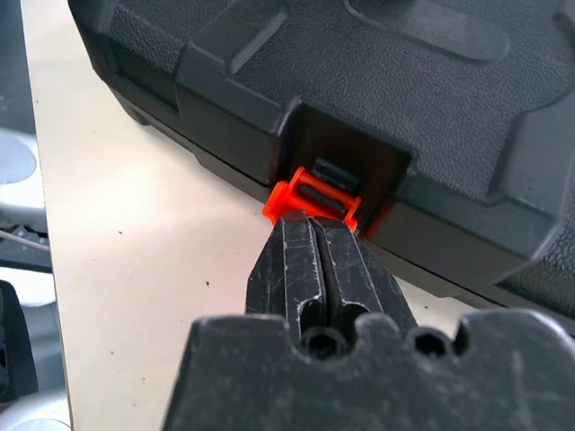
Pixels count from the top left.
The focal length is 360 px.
Give me the range from the camera to the spot at pixel <248, 233>. (Unit: inches) Answer in JSON.
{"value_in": 6.0}
What's the depth to the spot at pixel <426, 245>, in inches? Answer in JSON.
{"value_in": 4.1}
Quick one: depth of the spot at pixel <531, 21>, in inches? Answer in JSON.
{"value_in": 4.8}
From the camera, how far is the spot at pixel <106, 409>, in inches? Answer in JSON.
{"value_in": 4.8}
Taking depth into account, what's the distance between the spot at pixel <205, 85> and the spot at pixel <531, 21>, in inches? Answer in JSON.
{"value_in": 4.4}
Could you estimate how far the spot at pixel <317, 285> is from the camera, in inches? Answer in JSON.
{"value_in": 2.5}
Camera distance of the spot at pixel <518, 197>, in inches? Answer in JSON.
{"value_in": 3.5}
